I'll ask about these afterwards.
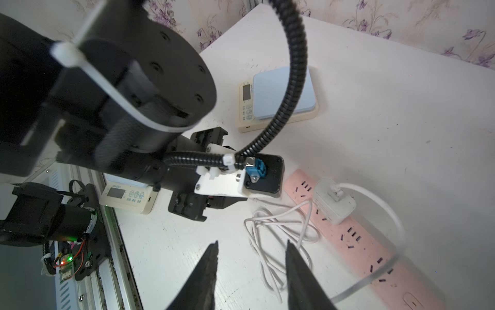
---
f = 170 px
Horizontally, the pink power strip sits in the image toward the right.
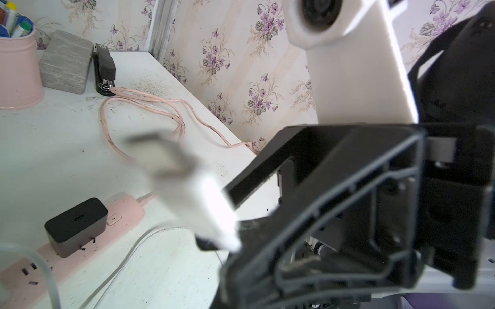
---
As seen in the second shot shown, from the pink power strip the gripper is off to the right.
